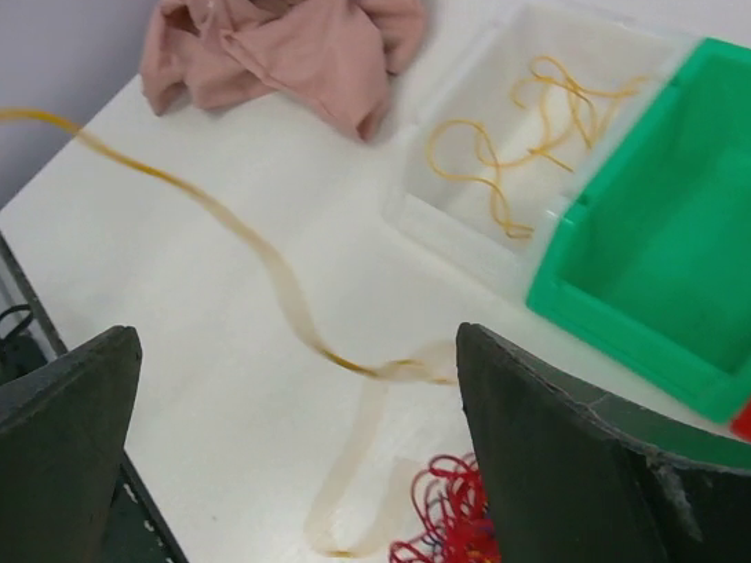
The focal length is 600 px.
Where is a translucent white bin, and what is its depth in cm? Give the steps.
Pixel: (613, 51)
Opposite edges: (438, 252), (598, 10)
Span in pixels = √((598 − 438)² + (252 − 10)²) = 290 px
Physical span ≈ 18.4 cm
Distance = focal length × physical span / span in pixels = 600 × 18.4 / 290 = 38.1 cm
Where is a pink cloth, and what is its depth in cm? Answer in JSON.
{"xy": [301, 25], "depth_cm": 54.2}
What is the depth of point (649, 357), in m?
0.323
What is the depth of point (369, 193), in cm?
48.3
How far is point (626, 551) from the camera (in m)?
0.071
